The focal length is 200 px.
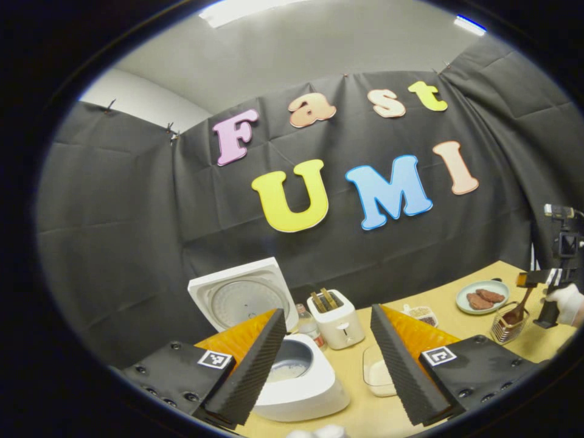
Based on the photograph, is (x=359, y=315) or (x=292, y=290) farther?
(x=292, y=290)

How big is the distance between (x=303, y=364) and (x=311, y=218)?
667mm

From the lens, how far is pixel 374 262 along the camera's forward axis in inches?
30.72

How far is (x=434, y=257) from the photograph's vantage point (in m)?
0.677

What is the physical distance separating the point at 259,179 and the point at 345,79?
34.99 inches

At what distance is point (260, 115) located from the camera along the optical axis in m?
0.974

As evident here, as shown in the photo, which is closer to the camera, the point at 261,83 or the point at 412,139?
the point at 412,139

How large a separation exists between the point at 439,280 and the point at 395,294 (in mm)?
226

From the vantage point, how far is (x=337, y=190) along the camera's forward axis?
0.847 meters

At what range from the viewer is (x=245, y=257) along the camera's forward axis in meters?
0.919

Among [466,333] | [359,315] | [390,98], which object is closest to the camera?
[466,333]

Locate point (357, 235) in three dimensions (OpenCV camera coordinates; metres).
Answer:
(0.285, 0.084, 0.811)

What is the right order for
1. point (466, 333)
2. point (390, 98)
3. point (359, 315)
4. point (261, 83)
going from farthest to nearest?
point (261, 83), point (390, 98), point (359, 315), point (466, 333)

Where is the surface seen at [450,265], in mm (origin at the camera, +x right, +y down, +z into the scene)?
(705, 245, 638)

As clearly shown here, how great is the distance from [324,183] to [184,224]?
0.813 meters

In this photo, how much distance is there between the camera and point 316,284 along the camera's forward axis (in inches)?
32.99

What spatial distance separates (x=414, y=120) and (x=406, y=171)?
352mm

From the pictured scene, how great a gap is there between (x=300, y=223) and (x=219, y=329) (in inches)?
23.54

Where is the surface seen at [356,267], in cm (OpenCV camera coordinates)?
(27.9, 24.9, 80.2)

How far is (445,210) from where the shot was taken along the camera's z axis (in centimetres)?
66.5

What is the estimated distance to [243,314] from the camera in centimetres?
47.0

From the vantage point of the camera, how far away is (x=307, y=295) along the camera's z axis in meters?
0.840

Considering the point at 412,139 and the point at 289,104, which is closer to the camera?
the point at 412,139
